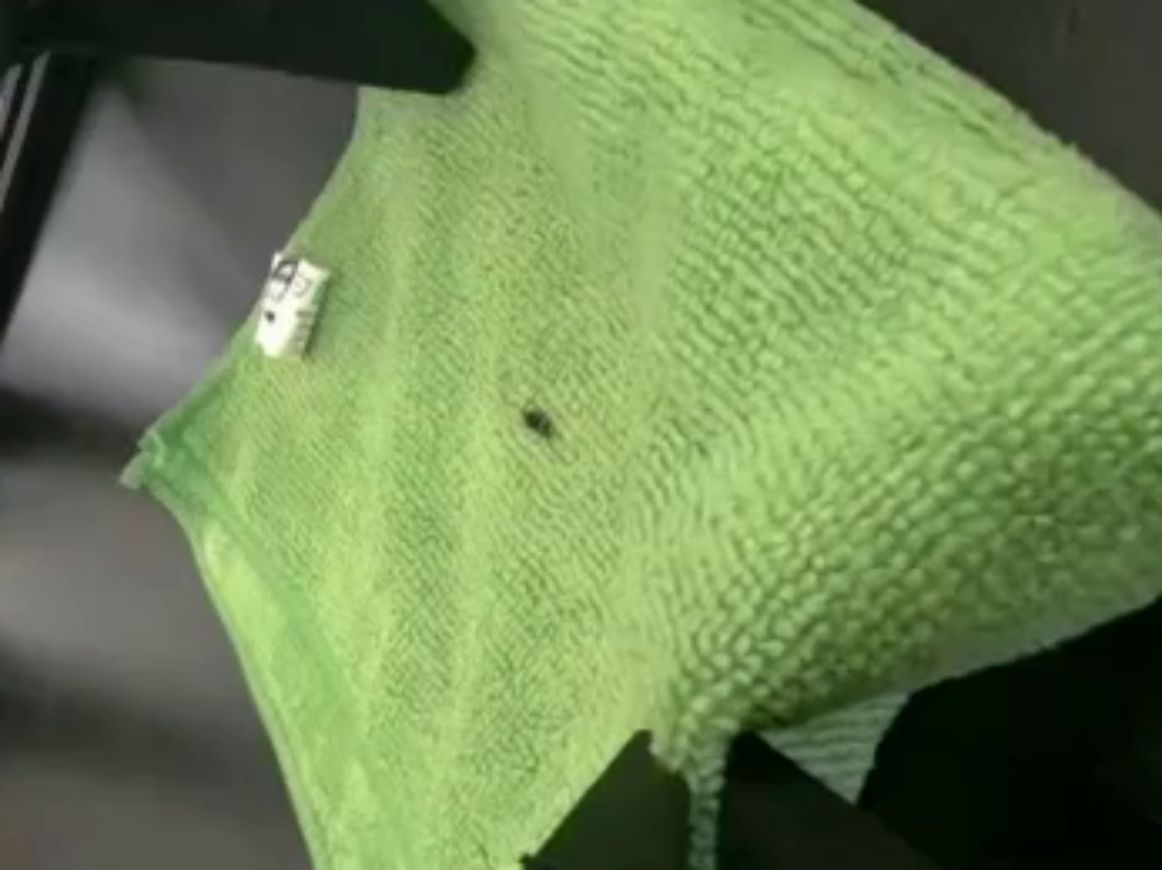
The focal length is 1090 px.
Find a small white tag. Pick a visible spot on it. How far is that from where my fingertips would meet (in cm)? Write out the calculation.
Where the fingertips would meet: at (690, 773), depth ≈ 10.9 cm
Small white tag: at (289, 306), depth ≈ 24.6 cm
Forward = object depth - fingertip depth = 24.6 - 10.9 = 13.7 cm
Right of the fingertips ≈ -7.8 cm
Down from the fingertips ≈ -8.3 cm
Total distance = √(forward² + right² + down²) = √(13.7² + (-7.8)² + (-8.3)²) = 17.8 cm
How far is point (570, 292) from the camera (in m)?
0.170
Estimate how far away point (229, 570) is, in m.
0.265
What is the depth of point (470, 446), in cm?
19.0
